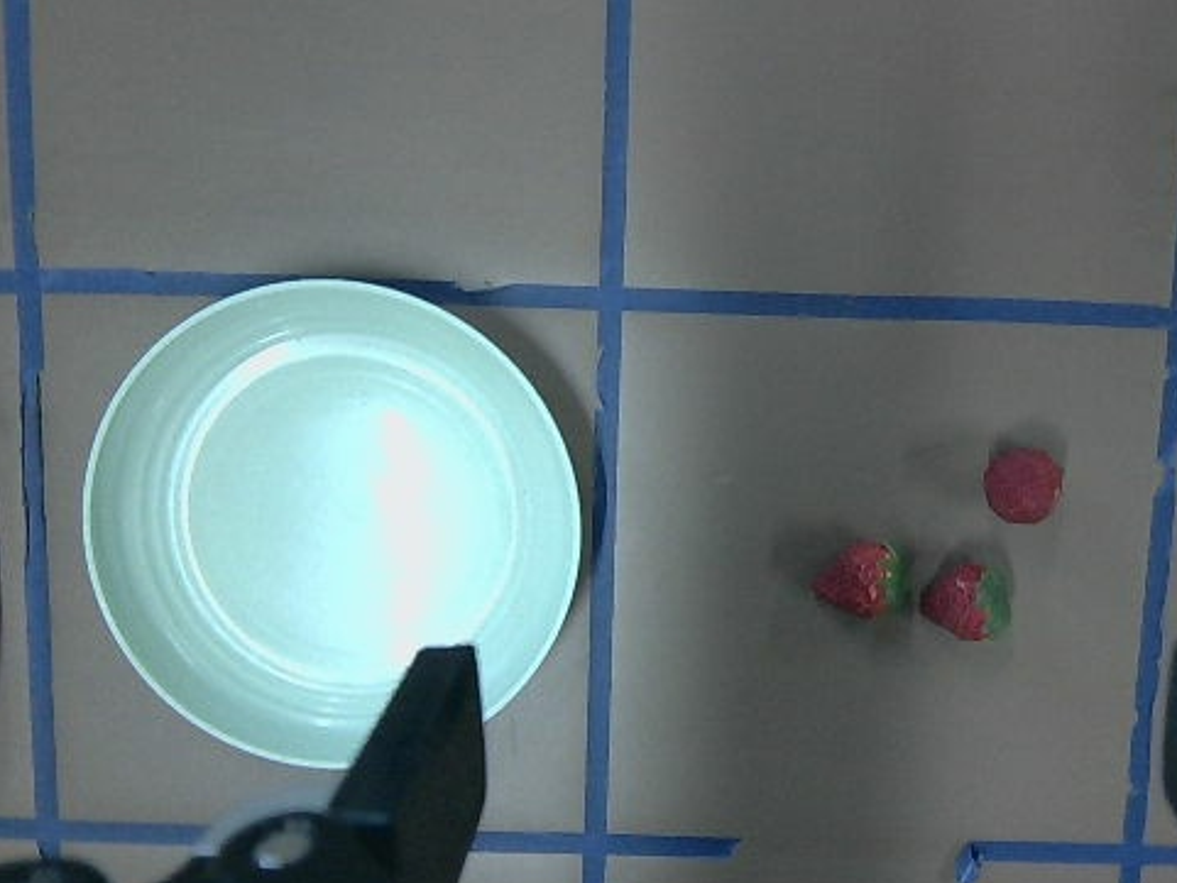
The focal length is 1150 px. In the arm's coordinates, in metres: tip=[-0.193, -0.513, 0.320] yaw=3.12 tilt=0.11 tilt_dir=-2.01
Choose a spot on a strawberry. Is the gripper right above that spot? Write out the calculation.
Strawberry: at (862, 580)
Going straight down, the gripper lands at: (752, 414)
Gap right in the picture ≈ 0.041 m
Gap up in the picture ≈ -0.065 m
Picture right, in the arm's axes = (cos(yaw), sin(yaw)) = (cos(3.12), sin(3.12)) = (-1.000, 0.022)
Picture up, in the arm's axes = (-sin(yaw), cos(yaw)) = (-0.022, -1.000)
Move = gap right * picture right + gap up * picture up = 0.041 * (-1.000, 0.022) + (-0.065) * (-0.022, -1.000) = (-0.040, 0.066) m
New position = tip + move = (-0.193, -0.513) + (-0.040, 0.066) = (-0.233, -0.447) m
Distance to move = sqrt((-0.040)^2 + 0.066^2) = 0.077 m
Lined up (within 0.02 m)? 0.077 >= 0.02, so no
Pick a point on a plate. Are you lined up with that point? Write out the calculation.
Plate: at (331, 487)
Going straight down, the gripper lands at: (752, 414)
Gap right in the picture ≈ -0.173 m
Gap up in the picture ≈ -0.026 m
Picture right, in the arm's axes = (cos(yaw), sin(yaw)) = (cos(3.12), sin(3.12)) = (-1.000, 0.022)
Picture up, in the arm's axes = (-sin(yaw), cos(yaw)) = (-0.022, -1.000)
Move = gap right * picture right + gap up * picture up = -0.173 * (-1.000, 0.022) + (-0.026) * (-0.022, -1.000) = (0.174, 0.022) m
New position = tip + move = (-0.193, -0.513) + (0.174, 0.022) = (-0.019, -0.491) m
Distance to move = sqrt(0.174^2 + 0.022^2) = 0.175 m
Lined up (within 0.02 m)? 0.175 >= 0.02, so no
